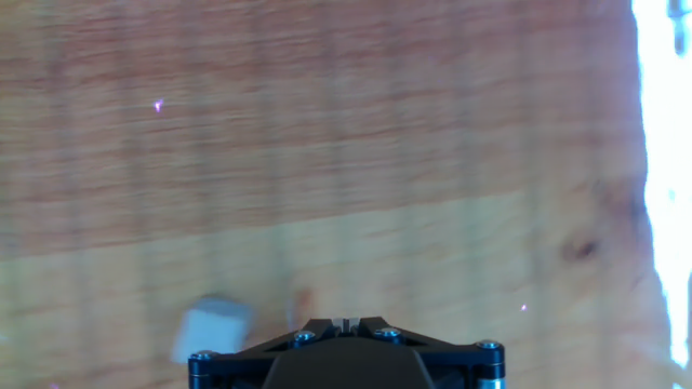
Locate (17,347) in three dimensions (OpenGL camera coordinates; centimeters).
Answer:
(-20.3, -8.9, -29.8)

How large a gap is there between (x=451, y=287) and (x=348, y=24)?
17.4cm

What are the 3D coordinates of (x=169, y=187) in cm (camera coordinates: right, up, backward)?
(-11.0, 0.8, -29.6)

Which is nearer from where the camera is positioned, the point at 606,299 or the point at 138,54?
the point at 138,54

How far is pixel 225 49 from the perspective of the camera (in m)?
0.293

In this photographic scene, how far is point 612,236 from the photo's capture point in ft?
1.016

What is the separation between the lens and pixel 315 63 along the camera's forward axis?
0.972ft

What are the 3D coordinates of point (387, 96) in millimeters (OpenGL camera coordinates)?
(23, 64, -299)

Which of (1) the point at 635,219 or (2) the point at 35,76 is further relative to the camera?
(1) the point at 635,219

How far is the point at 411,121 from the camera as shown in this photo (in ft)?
0.987

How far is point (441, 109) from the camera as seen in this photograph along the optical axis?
301 millimetres

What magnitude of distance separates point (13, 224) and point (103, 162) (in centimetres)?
6.6

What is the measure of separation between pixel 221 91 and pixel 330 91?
0.216 feet

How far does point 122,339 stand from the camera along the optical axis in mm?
300

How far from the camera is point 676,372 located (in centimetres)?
31.5

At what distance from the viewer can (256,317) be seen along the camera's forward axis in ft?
0.994

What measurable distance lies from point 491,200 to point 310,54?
0.469 ft

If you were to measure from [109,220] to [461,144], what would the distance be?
21.9cm

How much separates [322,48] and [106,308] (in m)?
0.206

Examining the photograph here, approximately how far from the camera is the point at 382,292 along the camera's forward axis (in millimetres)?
305
